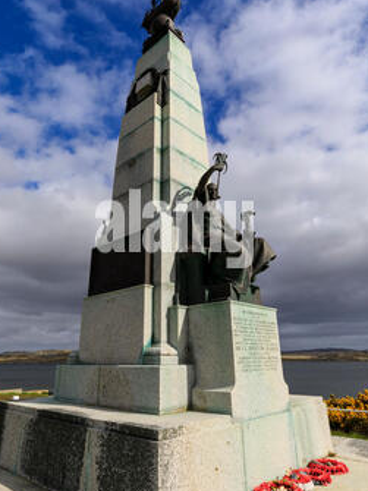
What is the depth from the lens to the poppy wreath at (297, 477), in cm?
442.2
